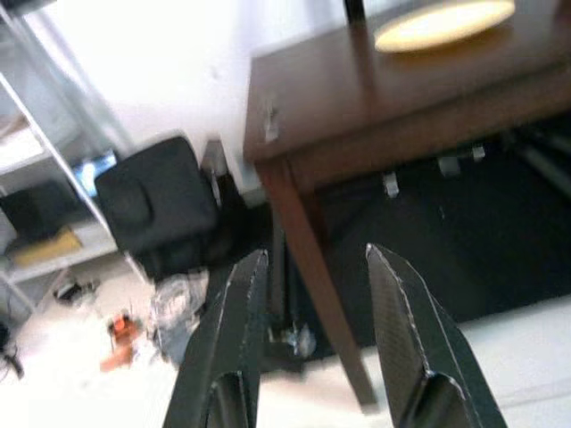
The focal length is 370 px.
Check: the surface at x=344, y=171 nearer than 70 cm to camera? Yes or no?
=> Yes.
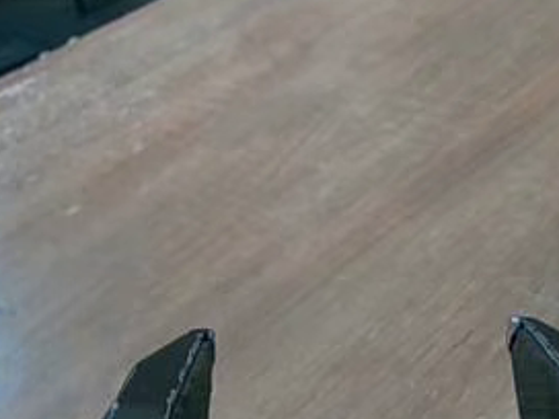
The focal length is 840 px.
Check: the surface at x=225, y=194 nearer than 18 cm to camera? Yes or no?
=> No.
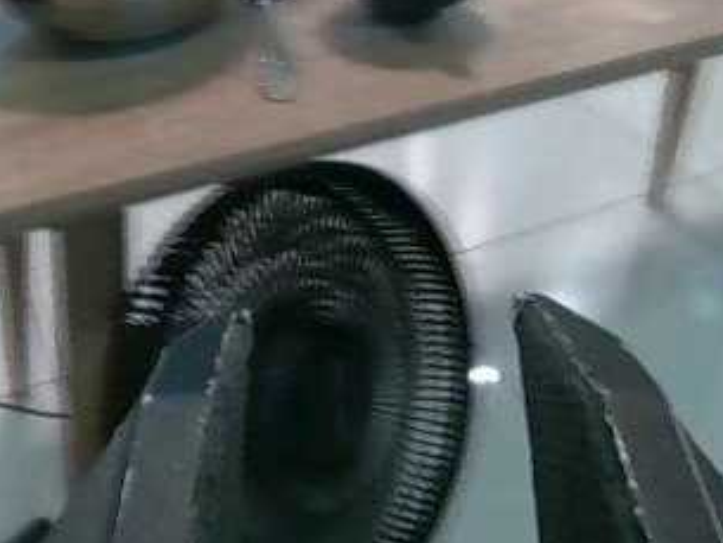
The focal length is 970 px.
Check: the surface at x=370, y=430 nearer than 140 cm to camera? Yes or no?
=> Yes.
